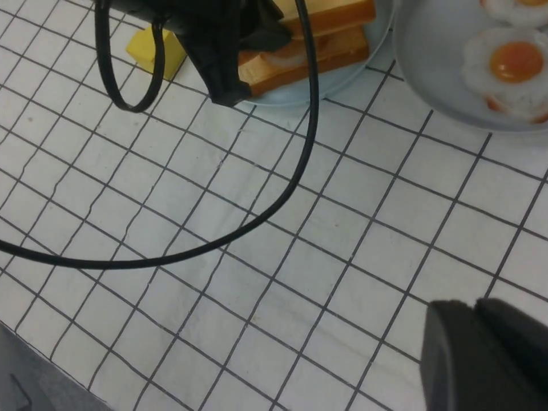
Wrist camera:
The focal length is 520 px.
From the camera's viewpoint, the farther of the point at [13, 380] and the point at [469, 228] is the point at [13, 380].
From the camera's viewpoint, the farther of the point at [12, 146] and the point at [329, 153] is the point at [12, 146].
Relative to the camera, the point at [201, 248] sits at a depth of 436 millimetres.
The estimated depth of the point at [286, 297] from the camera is 410 millimetres.
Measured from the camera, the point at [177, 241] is 452 millimetres away.
